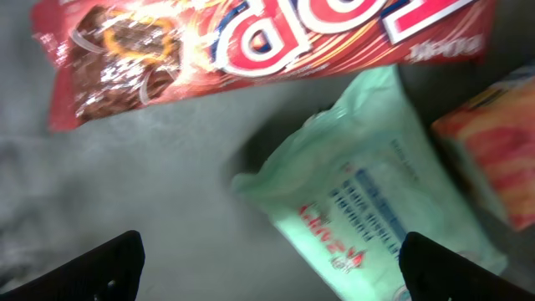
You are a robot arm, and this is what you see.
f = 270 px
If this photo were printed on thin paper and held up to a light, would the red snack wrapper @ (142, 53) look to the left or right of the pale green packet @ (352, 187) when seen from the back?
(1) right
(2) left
1
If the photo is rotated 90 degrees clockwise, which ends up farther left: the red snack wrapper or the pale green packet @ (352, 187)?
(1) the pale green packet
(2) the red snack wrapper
1
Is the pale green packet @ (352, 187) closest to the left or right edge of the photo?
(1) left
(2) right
2
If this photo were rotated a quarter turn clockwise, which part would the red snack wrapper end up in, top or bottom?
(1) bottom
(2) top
2
